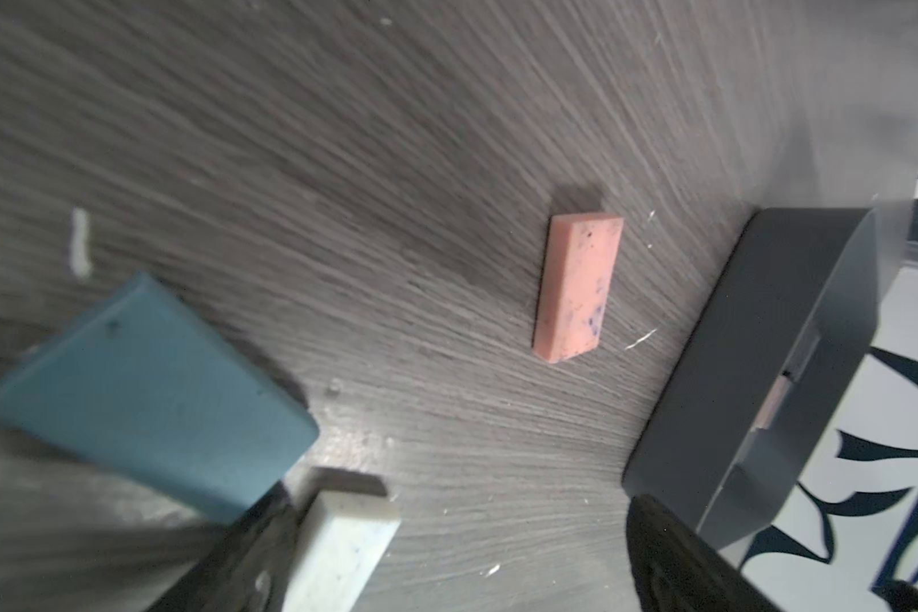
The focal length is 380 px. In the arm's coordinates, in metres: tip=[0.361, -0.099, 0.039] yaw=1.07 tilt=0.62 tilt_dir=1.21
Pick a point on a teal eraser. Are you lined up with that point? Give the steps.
Teal eraser: pixel (148, 389)
Where the gripper would land if lowered vertically: (404, 456)
Error right in the picture ≈ -0.050 m
Error up in the picture ≈ 0.047 m
Picture right, in the arm's axes = (cos(yaw), sin(yaw)) = (cos(1.07), sin(1.07)) = (0.480, 0.877)
Picture up, in the arm's axes = (-sin(yaw), cos(yaw)) = (-0.877, 0.480)
Move = error right × picture right + error up × picture up = -0.050 × (0.480, 0.877) + 0.047 × (-0.877, 0.480) = (-0.065, -0.021) m
New position = tip + move = (0.361, -0.099) + (-0.065, -0.021) = (0.296, -0.120) m
Length of the move = √((-0.065)² + (-0.021)²) = 0.068 m
Lined up (within 0.02 m)? 0.068 ≥ 0.02, so no
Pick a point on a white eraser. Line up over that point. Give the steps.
White eraser: pixel (333, 573)
Where the gripper would land if lowered vertically: (404, 456)
Error right in the picture ≈ -0.026 m
Error up in the picture ≈ -0.017 m
Picture right, in the arm's axes = (cos(yaw), sin(yaw)) = (cos(1.07), sin(1.07)) = (0.480, 0.877)
Picture up, in the arm's axes = (-sin(yaw), cos(yaw)) = (-0.877, 0.480)
Move = error right × picture right + error up × picture up = -0.026 × (0.480, 0.877) + (-0.017) × (-0.877, 0.480) = (0.002, -0.031) m
New position = tip + move = (0.361, -0.099) + (0.002, -0.031) = (0.363, -0.130) m
Length of the move = √(0.002² + (-0.031)²) = 0.031 m
Lined up before the move (within 0.02 m)? 0.031 ≥ 0.02, so no
